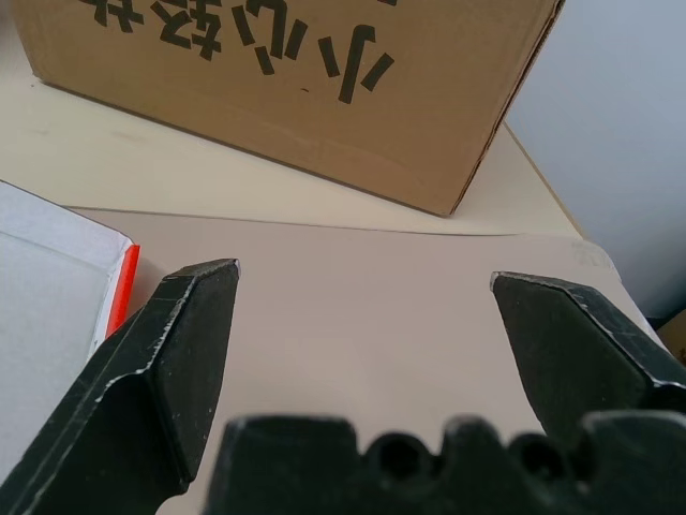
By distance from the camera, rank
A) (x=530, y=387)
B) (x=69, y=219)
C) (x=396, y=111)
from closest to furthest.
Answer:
(x=530, y=387)
(x=69, y=219)
(x=396, y=111)

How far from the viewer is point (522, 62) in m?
0.23

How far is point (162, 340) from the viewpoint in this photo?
0.201ft

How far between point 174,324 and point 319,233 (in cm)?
20.6

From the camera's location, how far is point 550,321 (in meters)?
0.08

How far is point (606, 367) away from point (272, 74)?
0.25 m

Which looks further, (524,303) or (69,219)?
(69,219)

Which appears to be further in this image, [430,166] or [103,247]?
[430,166]

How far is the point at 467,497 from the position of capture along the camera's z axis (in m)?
0.04

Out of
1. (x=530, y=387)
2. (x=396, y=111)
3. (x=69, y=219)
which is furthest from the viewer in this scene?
(x=396, y=111)

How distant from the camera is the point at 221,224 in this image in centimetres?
25.3

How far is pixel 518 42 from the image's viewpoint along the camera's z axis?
0.733ft

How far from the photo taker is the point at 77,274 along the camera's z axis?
0.19 m

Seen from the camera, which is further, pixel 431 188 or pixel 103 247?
pixel 431 188

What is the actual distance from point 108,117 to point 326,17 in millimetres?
177

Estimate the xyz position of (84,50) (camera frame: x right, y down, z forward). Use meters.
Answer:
(-0.177, -0.141, 0.283)

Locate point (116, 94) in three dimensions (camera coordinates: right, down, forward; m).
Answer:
(-0.162, -0.116, 0.297)

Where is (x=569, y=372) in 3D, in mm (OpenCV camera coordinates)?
(40, 20, 73)

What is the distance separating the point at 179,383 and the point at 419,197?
250 millimetres

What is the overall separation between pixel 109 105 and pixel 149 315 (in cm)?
30.8

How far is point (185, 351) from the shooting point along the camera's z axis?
0.218 ft

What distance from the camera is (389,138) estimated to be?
0.889 feet

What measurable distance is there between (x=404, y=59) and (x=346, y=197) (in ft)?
0.32
